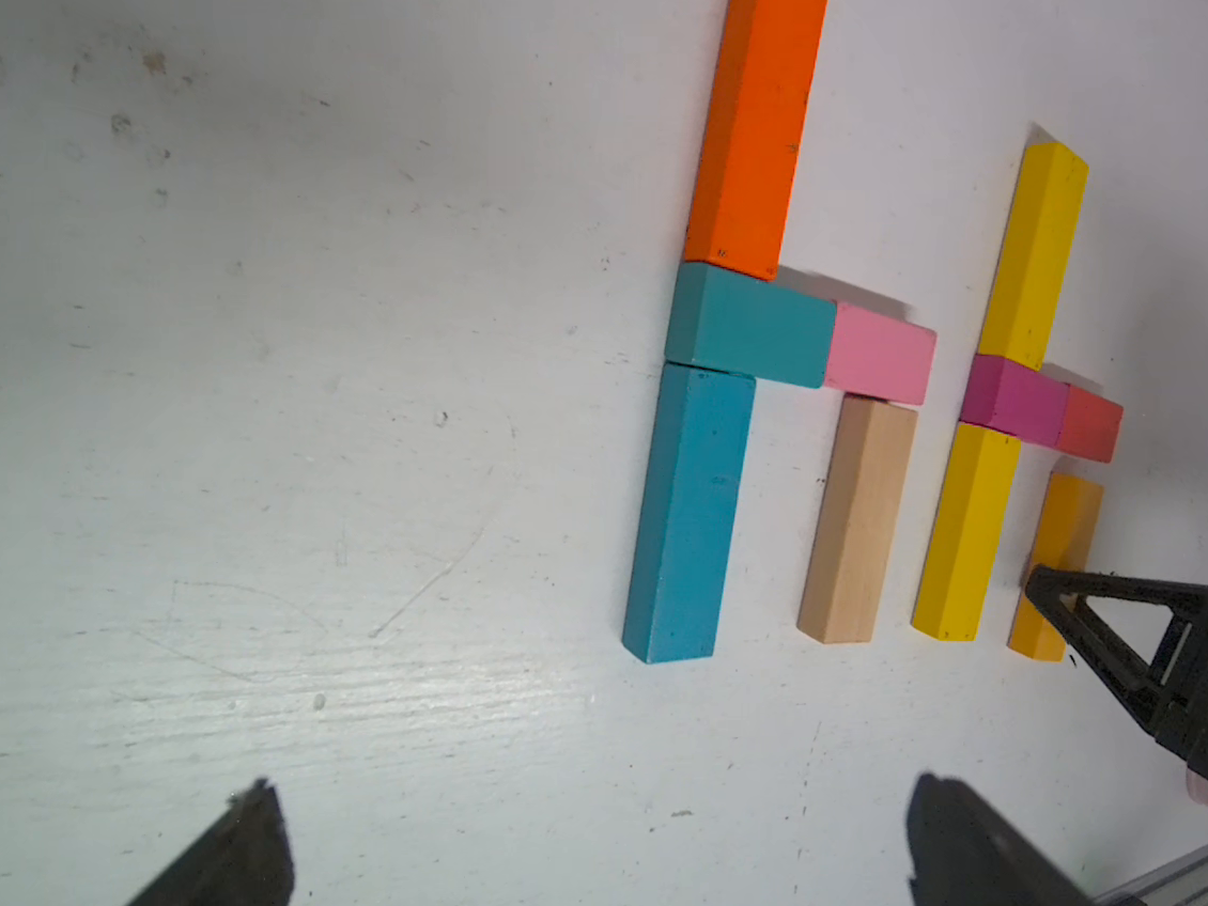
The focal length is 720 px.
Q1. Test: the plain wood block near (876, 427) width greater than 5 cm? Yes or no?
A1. No.

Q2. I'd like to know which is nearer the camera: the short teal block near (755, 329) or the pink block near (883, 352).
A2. The short teal block.

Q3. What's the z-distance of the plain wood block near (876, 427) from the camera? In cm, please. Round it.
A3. 27 cm.

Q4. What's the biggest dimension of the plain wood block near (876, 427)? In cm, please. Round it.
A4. 9 cm.

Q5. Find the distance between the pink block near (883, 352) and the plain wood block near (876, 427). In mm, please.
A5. 27 mm.

